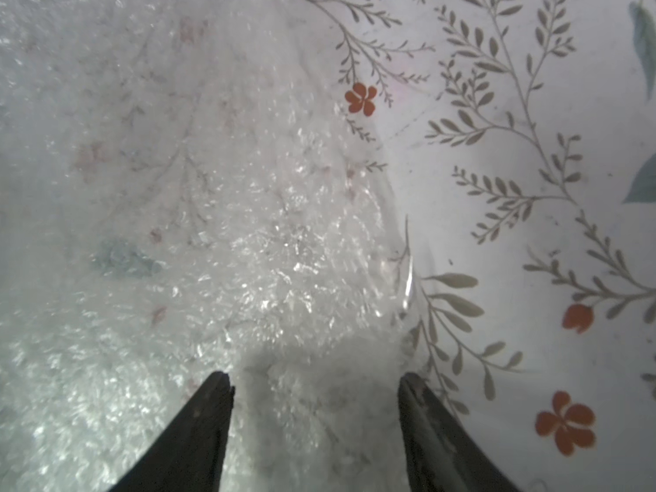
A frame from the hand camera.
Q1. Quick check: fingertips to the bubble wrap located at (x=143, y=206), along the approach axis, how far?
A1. 5.6 centimeters

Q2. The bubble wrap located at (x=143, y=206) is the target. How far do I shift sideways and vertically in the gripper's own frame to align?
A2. 7.6 centimeters to the left and 3.6 centimeters up

